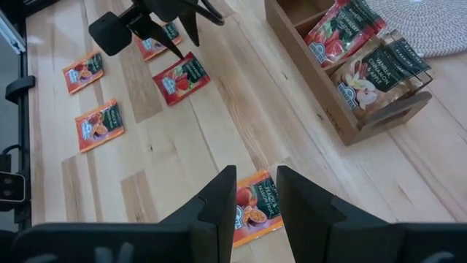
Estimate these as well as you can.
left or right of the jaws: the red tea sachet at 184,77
left
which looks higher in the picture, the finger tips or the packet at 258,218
the finger tips
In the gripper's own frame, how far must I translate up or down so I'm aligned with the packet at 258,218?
down by 128 mm
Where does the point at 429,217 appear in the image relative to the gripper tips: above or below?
below
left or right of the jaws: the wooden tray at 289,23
right
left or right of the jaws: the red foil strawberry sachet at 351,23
right
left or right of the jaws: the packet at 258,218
right
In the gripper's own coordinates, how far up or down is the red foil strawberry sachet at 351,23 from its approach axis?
up by 79 mm
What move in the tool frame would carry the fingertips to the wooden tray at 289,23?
right by 61 mm, up by 82 mm, forward by 243 mm
